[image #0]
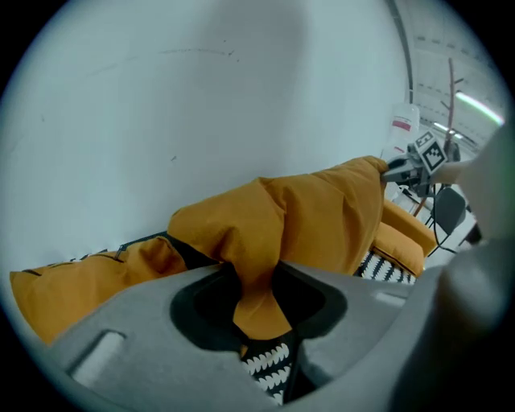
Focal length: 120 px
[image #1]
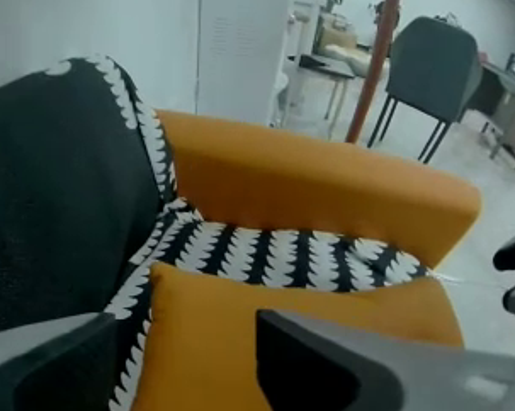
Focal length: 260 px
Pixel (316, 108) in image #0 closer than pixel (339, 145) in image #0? Yep
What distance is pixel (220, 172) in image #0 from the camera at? Approximately 217 mm
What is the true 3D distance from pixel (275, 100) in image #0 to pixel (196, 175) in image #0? Approximately 204 mm
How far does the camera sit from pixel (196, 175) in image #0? Approximately 196 mm
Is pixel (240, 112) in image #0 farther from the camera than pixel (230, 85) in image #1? Nope
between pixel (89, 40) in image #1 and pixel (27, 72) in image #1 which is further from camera Pixel (89, 40) in image #1
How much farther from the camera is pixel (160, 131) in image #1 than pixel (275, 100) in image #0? 177 mm
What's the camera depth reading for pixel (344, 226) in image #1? Approximately 435 mm
